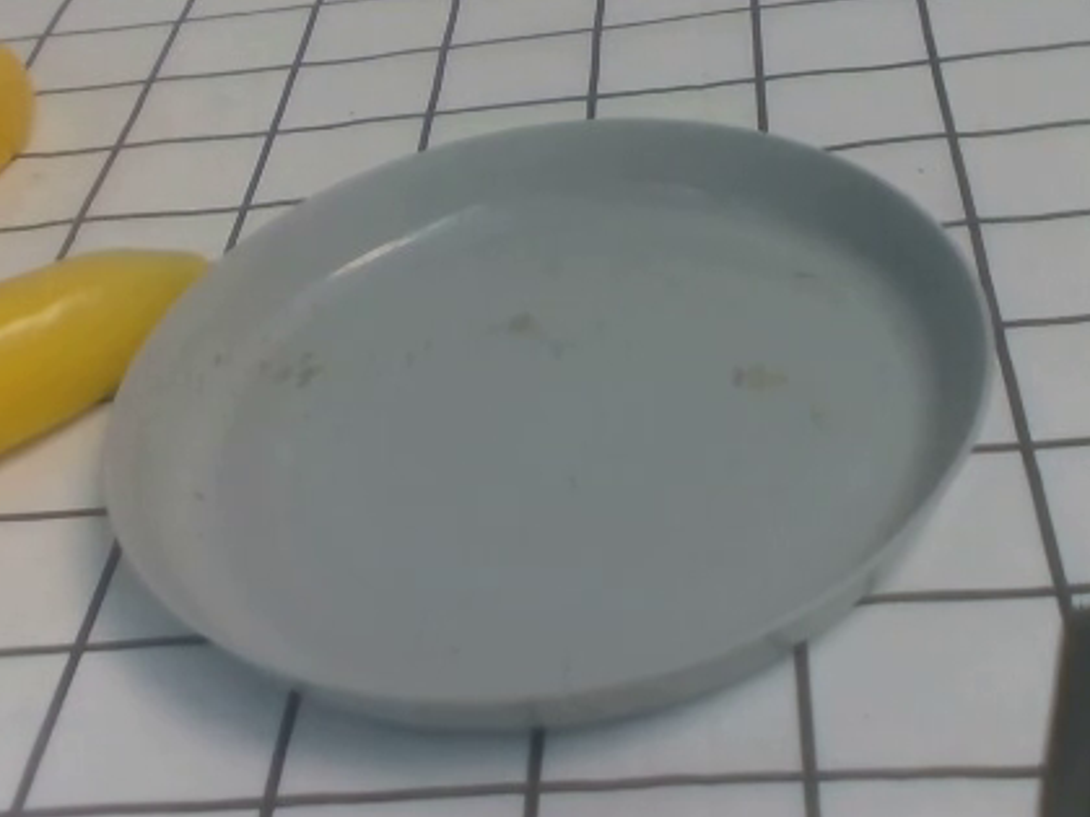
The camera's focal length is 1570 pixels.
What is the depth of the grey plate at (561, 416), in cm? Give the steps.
Physical span ≈ 18.9 cm
Edges: (121, 534), (985, 318)
Span in the image = √((985 − 121)² + (534 − 318)²) = 891 px
Distance = focal length × physical span / span in the image = 1570 × 18.9 / 891 = 33.3 cm
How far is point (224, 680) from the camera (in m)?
0.32
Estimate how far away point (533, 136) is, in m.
0.42
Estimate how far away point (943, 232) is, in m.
0.36
